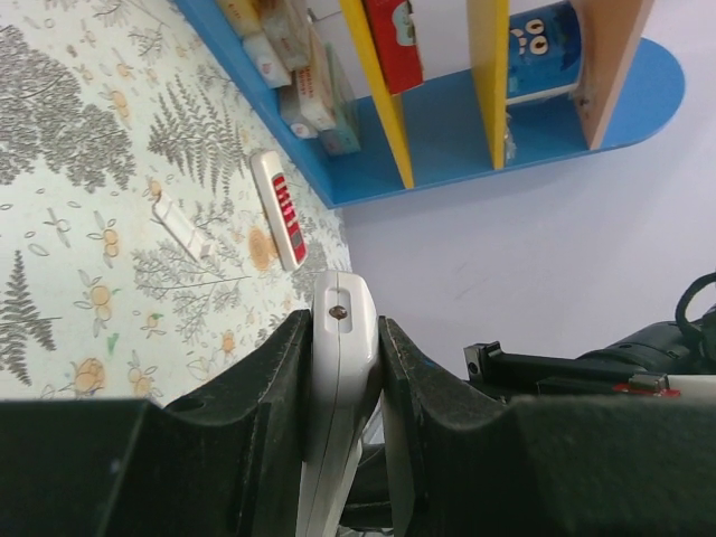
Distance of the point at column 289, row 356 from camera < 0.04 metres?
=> nope
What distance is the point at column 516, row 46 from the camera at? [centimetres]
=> 53.0 centimetres
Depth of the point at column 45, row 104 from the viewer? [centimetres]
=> 22.7 centimetres
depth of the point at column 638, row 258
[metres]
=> 0.731 metres
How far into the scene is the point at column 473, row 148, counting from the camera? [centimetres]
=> 66.3 centimetres
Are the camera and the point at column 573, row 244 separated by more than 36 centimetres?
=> yep
